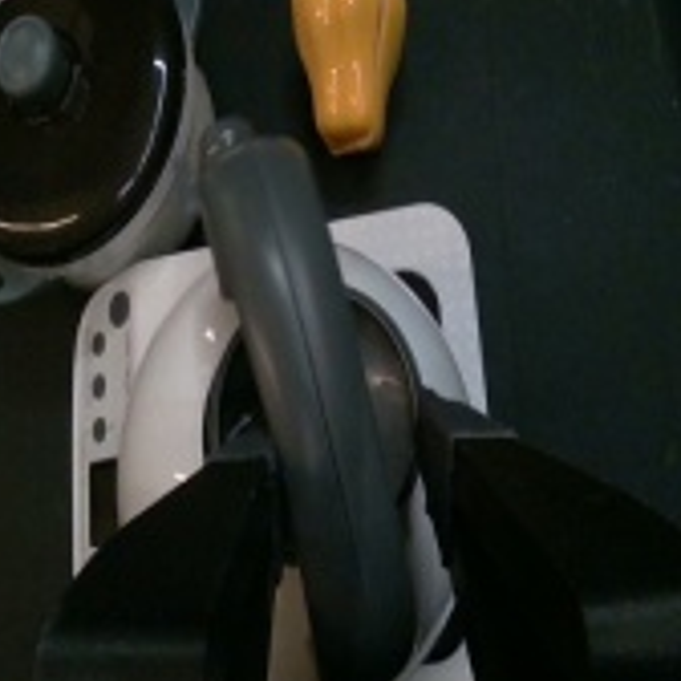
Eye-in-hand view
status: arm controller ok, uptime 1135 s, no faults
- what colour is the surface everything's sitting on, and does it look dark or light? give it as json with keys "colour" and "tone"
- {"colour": "black", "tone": "dark"}
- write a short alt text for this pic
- a black gripper reaches around a grey handle above a white appliance, with a lidded pot and a shiny orange object nearby.
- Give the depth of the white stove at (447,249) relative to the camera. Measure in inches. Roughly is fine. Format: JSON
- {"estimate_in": 11}
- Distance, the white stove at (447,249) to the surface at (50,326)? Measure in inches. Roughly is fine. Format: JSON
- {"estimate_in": 7}
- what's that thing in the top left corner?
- a pot with a dark, shiny lid
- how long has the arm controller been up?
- it's been up for 1135 s.
